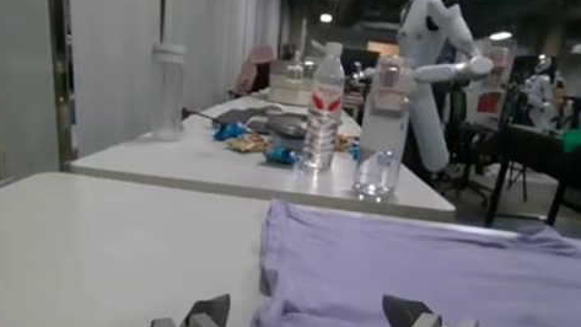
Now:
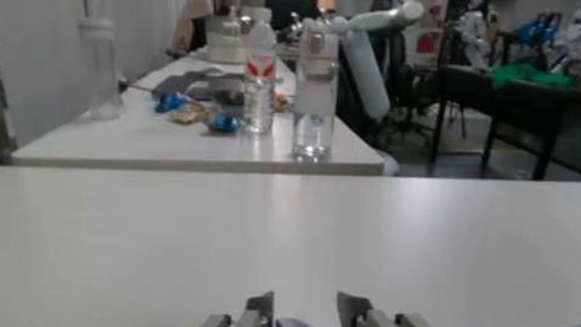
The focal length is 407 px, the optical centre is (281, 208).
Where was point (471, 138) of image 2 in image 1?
[532, 202]
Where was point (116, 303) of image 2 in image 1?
[150, 324]
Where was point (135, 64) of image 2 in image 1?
[199, 101]
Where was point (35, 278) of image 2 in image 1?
[68, 285]
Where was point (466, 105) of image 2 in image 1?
[531, 166]
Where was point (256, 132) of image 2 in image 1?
[314, 167]
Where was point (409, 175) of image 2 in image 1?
hidden
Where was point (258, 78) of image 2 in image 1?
[323, 112]
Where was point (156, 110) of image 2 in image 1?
[215, 137]
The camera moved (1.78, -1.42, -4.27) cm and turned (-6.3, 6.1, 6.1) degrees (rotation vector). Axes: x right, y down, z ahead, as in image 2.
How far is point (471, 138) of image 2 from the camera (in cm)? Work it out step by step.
Match in image 1: (532, 202)
Lens distortion: small
Without the rotation = (532, 202) rotated by (6.3, -6.1, -6.1) degrees = (474, 135)
Parallax in x = 474 - 471 = 3 px, too small to triangulate
Estimated depth ≈ 405.2 cm
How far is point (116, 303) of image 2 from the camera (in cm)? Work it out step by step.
Match in image 1: (150, 324)
Lens distortion: small
Without the rotation = (150, 324) rotated by (6.3, -6.1, -6.1) degrees = (116, 296)
Parallax in y = 296 - 303 = -7 px, too small to triangulate
Estimated depth ≈ 30.9 cm
